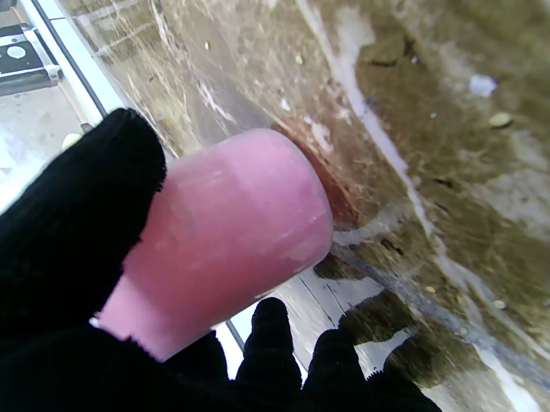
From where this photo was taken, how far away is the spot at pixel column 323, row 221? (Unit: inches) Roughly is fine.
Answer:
4 in
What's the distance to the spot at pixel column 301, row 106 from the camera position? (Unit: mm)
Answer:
109 mm
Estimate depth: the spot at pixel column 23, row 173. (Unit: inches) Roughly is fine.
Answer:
15 in
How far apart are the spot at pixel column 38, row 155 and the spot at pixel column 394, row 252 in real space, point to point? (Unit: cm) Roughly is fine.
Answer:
46 cm
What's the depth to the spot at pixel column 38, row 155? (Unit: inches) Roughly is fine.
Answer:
15 in
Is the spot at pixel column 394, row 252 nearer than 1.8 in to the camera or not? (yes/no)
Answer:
No
